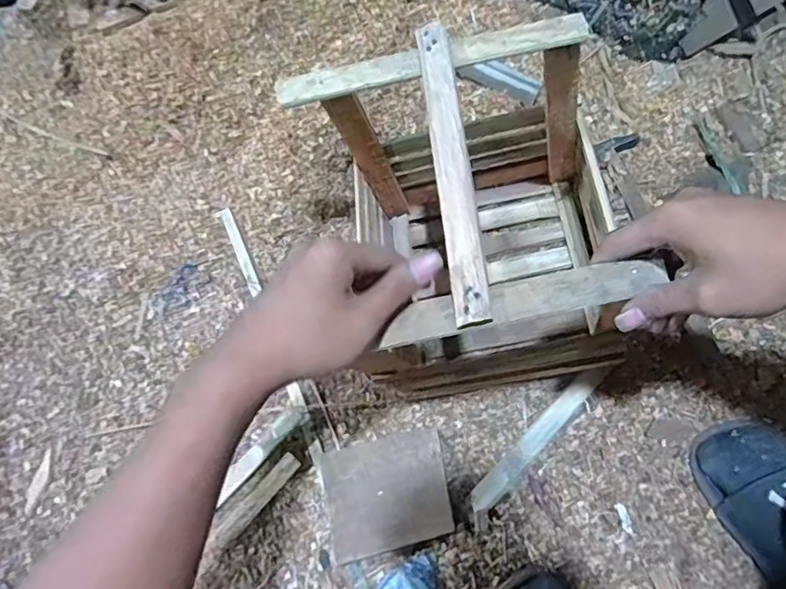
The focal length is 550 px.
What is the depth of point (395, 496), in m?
0.542
